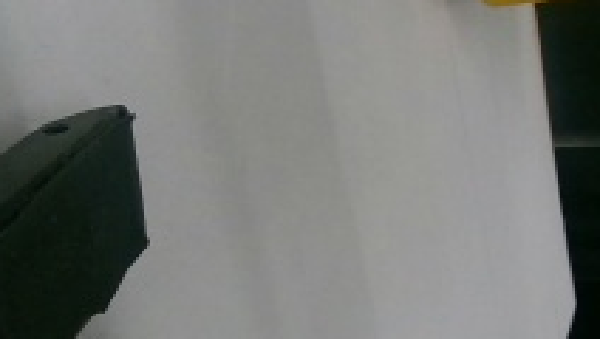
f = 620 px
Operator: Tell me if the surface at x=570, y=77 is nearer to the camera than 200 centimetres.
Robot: Yes
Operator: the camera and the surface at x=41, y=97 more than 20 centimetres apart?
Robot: No
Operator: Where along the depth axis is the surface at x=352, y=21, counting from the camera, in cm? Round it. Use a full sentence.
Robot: The surface at x=352, y=21 has a depth from the camera of 18 centimetres.
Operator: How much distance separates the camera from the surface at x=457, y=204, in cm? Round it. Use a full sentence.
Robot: Seen from the camera, the surface at x=457, y=204 lies at a depth of 25 centimetres.
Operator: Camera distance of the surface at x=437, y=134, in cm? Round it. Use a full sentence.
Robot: From where the picture was taken, the surface at x=437, y=134 is about 23 centimetres away.
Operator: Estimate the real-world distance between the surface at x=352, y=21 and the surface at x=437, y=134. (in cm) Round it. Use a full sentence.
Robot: distance from the surface at x=352, y=21 to the surface at x=437, y=134 is roughly 7 centimetres
